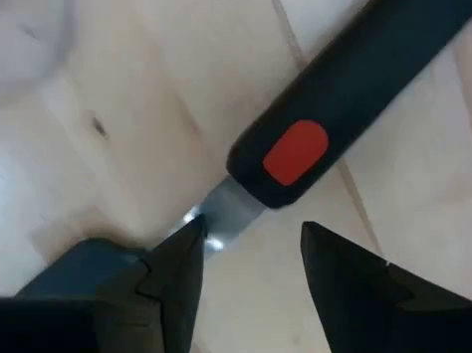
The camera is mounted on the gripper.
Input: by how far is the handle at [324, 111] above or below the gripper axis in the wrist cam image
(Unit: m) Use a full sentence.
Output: In the eye-in-hand camera, the up/down gap between the gripper's aim and the handle is 0.041 m up.
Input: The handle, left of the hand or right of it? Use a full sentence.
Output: Measured against the claw, the handle lies right.
